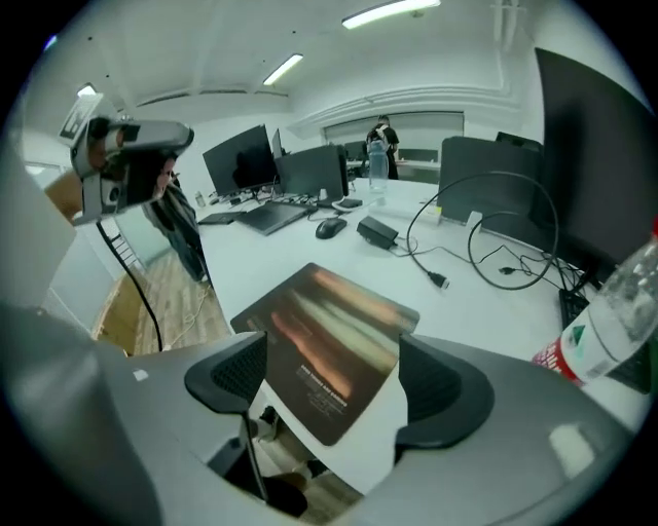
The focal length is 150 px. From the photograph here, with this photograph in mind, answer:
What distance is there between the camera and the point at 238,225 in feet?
2.093

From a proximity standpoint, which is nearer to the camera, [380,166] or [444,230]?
[444,230]

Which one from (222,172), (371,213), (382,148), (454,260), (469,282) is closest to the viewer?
(469,282)

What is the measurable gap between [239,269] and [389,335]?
0.357 metres

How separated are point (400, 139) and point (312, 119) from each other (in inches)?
90.69

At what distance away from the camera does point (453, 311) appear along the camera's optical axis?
190mm

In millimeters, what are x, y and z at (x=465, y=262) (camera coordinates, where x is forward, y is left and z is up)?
(265, -285, -8)

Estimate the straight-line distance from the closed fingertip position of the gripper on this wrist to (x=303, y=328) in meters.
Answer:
0.118

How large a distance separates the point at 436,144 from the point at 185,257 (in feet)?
14.457

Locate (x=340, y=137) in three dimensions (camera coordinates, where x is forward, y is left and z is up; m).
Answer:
(3.579, -0.294, 3.318)

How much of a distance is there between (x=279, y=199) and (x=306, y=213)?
1.298 ft

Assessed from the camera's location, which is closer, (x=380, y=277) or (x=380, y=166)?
(x=380, y=277)

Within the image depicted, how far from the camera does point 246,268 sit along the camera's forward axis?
1.159 feet

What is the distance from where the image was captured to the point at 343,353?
173mm

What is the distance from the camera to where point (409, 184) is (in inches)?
34.09

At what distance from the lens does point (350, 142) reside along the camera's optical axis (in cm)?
351.0

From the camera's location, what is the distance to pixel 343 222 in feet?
1.479

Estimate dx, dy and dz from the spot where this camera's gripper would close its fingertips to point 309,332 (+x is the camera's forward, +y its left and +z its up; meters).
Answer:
(0.097, 0.021, -0.051)

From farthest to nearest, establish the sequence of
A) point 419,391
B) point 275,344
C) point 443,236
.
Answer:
1. point 443,236
2. point 275,344
3. point 419,391

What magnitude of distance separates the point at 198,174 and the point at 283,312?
418.8 centimetres

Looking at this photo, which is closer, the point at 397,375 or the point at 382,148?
the point at 397,375

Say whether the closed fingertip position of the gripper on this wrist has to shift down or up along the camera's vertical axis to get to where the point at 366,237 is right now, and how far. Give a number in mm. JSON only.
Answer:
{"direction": "up", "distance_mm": 101}

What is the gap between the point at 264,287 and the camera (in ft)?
0.959

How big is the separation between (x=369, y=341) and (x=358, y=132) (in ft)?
14.848

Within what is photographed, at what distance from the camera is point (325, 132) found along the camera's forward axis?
12.239 feet

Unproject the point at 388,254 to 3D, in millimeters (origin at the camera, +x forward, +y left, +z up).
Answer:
(326, -127, 9)

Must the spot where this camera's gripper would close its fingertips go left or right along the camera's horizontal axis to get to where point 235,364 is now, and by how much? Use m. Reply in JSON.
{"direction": "left", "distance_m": 0.032}
